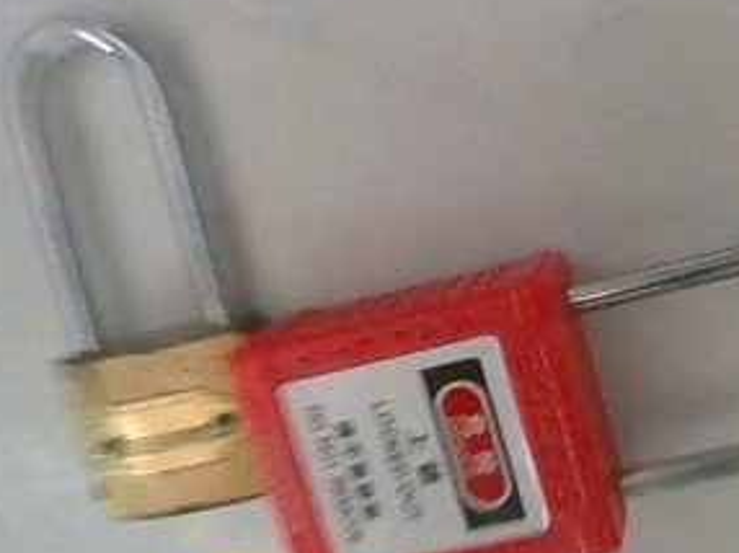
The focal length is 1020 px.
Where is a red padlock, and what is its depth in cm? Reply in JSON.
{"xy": [430, 430], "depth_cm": 13.1}
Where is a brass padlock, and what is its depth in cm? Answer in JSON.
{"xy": [166, 443], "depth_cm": 14.6}
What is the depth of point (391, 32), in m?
0.14
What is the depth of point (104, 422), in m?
0.15
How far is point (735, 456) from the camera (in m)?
0.14
